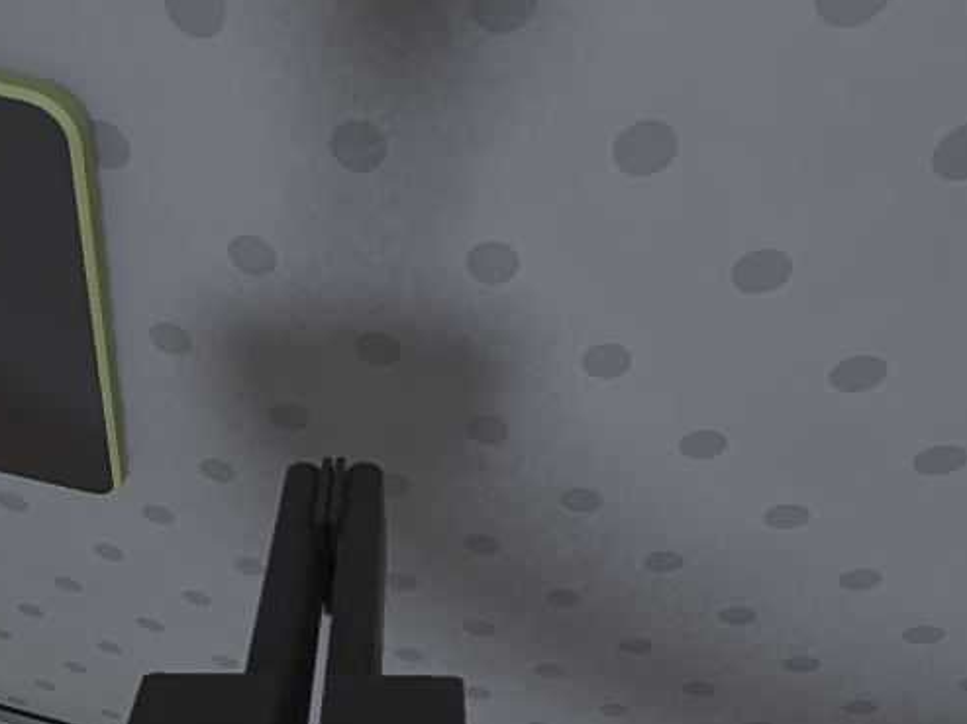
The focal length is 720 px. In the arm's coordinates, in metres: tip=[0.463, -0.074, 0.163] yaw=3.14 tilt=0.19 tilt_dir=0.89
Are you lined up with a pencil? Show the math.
Pencil: pixel (40, 723)
Going straight down, the gripper lands at: (391, 279)
Gap right in the picture: about -0.223 m
Gap up in the picture: about -0.345 m
Picture right, in the arm's axes = (cos(yaw), sin(yaw)) = (cos(3.14), sin(3.14)) = (-1.000, 0.002)
Picture up, in the arm's axes = (-sin(yaw), cos(yaw)) = (-0.002, -1.000)
Move = gap right * picture right + gap up * picture up = -0.223 * (-1.000, 0.002) + (-0.345) * (-0.002, -1.000) = (0.224, 0.345) m
New position = tip + move = (0.463, -0.074) + (0.224, 0.345) = (0.687, 0.271) m
Length of the move = sqrt(0.224^2 + 0.345^2) = 0.411 m
Lined up (within 0.02 m)? 0.411 >= 0.02, so no
